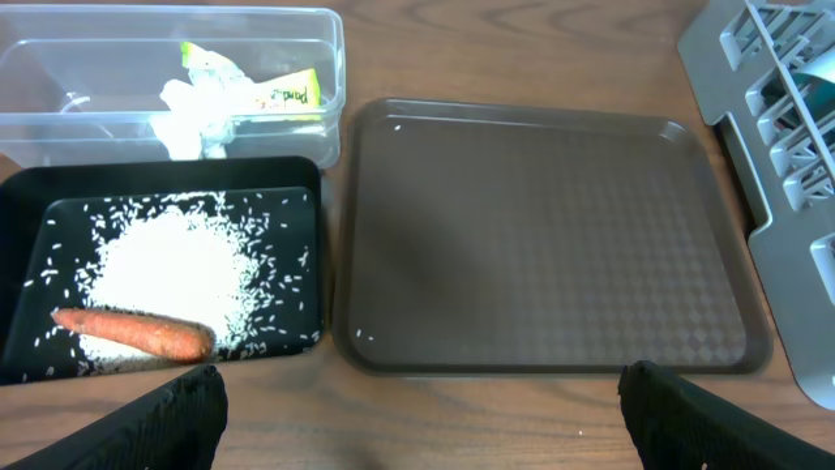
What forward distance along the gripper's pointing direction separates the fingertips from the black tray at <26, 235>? About 26.4 cm
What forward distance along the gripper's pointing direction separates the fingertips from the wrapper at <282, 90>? About 41.0 cm
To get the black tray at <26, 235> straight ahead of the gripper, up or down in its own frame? Down
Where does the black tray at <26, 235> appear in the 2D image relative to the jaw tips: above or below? Above
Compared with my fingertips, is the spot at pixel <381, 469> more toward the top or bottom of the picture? Bottom
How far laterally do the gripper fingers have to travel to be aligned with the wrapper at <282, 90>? Left: 15.1 cm
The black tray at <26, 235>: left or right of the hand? Left
